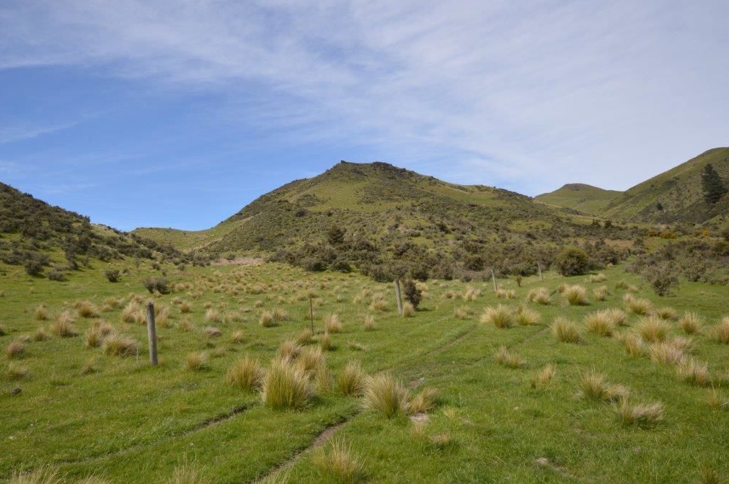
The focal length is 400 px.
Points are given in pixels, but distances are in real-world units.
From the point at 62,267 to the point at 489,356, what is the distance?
3619 cm

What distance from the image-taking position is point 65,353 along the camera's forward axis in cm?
1232

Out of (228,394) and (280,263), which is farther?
(280,263)

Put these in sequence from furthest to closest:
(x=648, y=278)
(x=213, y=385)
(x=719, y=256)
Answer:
1. (x=719, y=256)
2. (x=648, y=278)
3. (x=213, y=385)

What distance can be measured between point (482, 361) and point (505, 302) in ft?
44.6

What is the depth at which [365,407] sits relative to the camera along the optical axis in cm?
804

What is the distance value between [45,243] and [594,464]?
47.3 metres

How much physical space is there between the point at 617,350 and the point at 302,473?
1139 cm

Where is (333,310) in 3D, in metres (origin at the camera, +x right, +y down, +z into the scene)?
(-1.91, 4.16, 23.47)

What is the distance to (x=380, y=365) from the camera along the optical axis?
12.1 metres

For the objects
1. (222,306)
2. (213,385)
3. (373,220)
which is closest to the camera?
(213,385)

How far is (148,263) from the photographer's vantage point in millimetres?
44283

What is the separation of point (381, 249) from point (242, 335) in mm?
42043

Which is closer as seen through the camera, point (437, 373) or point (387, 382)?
point (387, 382)

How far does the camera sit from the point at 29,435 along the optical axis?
660 cm

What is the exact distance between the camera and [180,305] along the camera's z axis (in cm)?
2299

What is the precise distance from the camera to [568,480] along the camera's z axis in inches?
215

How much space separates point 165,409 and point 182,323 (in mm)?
10359

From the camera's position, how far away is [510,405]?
8.25m

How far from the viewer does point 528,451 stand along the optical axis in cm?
630

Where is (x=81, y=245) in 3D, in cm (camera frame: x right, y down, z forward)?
(-2969, 49, 3968)

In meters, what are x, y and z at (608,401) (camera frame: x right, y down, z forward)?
(4.92, 3.27, 8.33)

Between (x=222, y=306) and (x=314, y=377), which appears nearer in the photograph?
(x=314, y=377)
